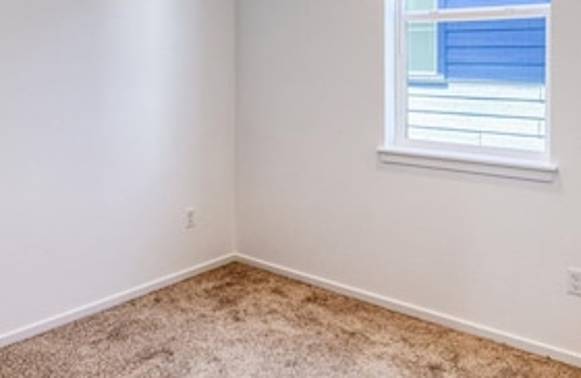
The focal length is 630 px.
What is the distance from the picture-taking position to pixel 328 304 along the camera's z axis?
136 inches

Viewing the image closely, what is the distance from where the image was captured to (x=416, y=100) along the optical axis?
322cm

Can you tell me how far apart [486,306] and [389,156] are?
33.2 inches

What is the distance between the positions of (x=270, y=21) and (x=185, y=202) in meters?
1.18

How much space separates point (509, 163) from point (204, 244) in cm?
192

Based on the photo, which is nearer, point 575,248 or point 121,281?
point 575,248

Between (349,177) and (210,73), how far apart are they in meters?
1.07

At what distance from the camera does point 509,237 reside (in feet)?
9.49

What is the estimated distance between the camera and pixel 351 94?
11.0ft

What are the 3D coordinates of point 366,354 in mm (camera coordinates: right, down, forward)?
(337, 716, 2914)

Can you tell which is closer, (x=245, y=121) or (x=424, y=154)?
(x=424, y=154)

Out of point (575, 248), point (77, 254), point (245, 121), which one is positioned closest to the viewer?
point (575, 248)

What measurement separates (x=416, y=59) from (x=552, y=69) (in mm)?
741

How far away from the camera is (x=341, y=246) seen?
3564mm

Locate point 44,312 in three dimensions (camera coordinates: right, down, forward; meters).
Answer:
(-1.18, 0.58, 3.12)

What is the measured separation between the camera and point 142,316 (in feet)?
10.8

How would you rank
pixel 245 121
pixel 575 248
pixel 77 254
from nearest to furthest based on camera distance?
pixel 575 248
pixel 77 254
pixel 245 121

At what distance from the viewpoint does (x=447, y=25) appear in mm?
3037

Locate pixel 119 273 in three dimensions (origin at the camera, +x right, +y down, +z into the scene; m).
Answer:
(-0.91, 0.43, 3.44)

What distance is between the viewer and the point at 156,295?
3.55 meters

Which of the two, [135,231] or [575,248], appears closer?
[575,248]

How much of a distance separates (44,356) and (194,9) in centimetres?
197

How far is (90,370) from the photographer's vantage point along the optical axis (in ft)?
9.07
